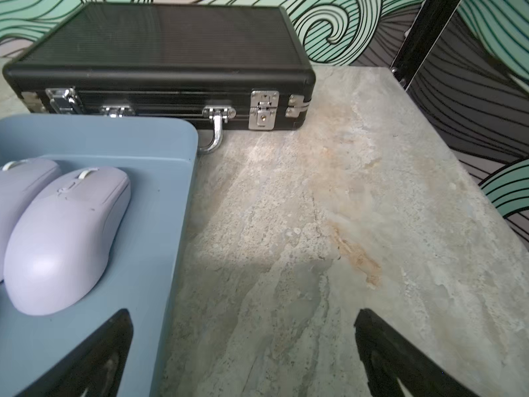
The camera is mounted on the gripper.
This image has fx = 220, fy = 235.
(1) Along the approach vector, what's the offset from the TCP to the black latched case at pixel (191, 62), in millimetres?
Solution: Looks like 199 mm.
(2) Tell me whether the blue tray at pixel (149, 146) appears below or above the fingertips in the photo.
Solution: In the photo, the blue tray at pixel (149, 146) is above the fingertips.
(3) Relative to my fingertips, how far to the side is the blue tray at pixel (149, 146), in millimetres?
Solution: Just about 90 mm left.
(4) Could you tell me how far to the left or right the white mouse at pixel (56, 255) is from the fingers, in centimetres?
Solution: I'd say 11.9 cm left.
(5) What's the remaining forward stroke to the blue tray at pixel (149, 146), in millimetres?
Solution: That'd be 155 mm.
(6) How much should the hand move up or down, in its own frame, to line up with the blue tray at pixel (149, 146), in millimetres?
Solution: The gripper should go 31 mm up.
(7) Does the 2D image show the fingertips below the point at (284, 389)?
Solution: No.
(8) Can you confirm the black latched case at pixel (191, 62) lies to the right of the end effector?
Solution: No.
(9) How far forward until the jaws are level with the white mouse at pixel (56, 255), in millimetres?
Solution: 50 mm more.
